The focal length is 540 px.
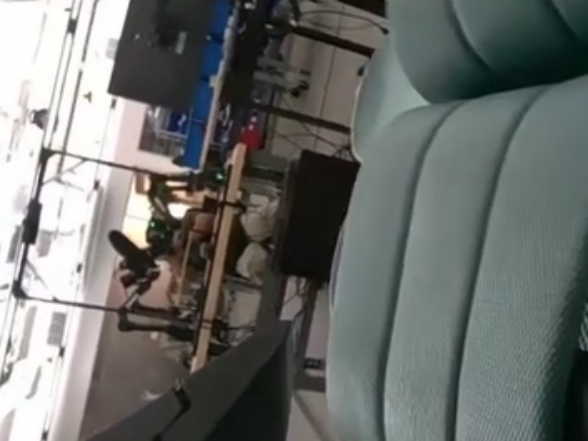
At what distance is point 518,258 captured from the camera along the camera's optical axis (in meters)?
0.09

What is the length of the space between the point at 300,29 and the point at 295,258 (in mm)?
1364

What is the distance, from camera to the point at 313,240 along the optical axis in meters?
2.51

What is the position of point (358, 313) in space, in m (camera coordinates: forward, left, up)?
(0.127, -0.016, -0.022)

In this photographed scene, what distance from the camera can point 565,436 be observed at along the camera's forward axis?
7.5 cm

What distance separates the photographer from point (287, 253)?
2498 mm

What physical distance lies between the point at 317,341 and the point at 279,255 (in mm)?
934

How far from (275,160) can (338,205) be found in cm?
67.9

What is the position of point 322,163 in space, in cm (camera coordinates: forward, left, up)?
(247.1, -13.4, 25.5)

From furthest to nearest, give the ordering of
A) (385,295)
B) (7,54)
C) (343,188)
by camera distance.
1. (7,54)
2. (343,188)
3. (385,295)

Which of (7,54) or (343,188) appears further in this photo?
(7,54)

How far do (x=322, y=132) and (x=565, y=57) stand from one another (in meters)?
3.30

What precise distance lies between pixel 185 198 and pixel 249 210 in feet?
1.54

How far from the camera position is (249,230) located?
3.16m

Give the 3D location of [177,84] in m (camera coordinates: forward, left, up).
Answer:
(2.910, 0.594, 0.704)

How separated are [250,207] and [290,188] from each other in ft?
2.27

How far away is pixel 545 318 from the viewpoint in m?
0.08

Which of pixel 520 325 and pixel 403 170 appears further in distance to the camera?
pixel 403 170

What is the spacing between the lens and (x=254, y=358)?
85mm

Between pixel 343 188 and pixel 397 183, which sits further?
pixel 343 188

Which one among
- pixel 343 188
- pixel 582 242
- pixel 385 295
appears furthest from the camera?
pixel 343 188

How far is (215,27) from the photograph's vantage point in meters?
2.91

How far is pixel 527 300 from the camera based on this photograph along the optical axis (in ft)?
0.28
